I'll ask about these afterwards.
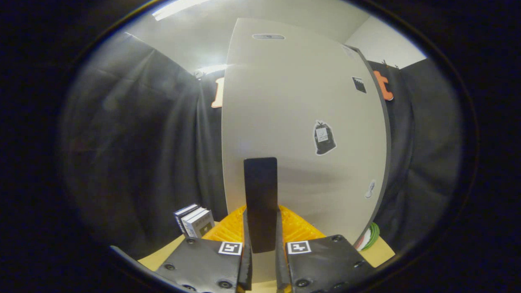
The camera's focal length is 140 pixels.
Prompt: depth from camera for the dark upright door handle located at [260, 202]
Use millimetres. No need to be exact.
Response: 117

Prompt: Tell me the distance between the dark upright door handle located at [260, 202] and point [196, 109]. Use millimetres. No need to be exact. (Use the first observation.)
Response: 1007

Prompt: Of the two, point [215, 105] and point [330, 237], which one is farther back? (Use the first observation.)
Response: point [215, 105]

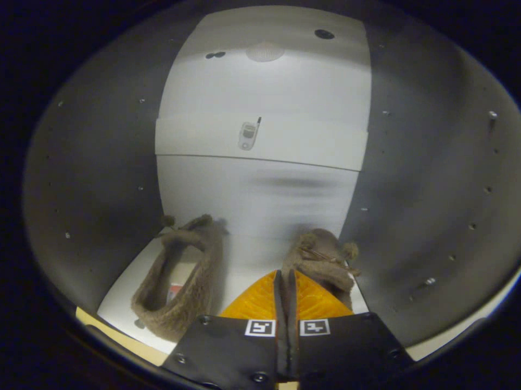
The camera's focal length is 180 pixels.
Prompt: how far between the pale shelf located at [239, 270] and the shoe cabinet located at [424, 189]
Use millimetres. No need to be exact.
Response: 250

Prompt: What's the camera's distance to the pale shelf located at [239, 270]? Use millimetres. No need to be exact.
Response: 232

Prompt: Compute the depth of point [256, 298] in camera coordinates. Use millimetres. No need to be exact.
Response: 95

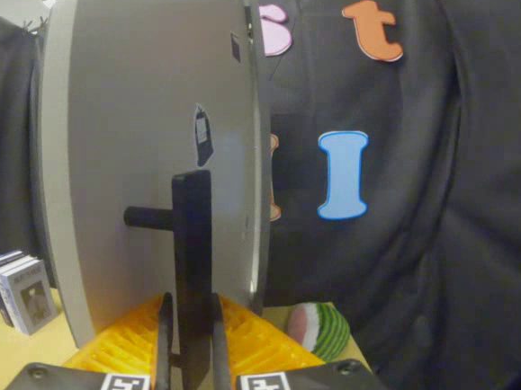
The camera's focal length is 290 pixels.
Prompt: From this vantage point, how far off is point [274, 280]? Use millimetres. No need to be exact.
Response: 1013

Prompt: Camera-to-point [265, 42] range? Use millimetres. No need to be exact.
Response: 856

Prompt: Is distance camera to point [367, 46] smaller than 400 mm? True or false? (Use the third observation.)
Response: False

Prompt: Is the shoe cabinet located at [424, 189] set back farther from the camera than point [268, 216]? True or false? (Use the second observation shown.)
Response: False

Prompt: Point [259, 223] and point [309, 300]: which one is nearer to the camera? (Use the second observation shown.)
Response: point [309, 300]

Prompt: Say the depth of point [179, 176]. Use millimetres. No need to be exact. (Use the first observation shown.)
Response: 740

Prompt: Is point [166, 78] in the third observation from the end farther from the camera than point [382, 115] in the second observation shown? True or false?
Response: True

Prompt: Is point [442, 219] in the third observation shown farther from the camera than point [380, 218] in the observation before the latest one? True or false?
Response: True

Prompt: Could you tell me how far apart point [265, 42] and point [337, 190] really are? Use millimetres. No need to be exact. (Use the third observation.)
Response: 605

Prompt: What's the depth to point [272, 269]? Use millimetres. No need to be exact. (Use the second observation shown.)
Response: 240

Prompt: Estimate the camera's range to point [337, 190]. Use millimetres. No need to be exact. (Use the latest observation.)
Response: 940

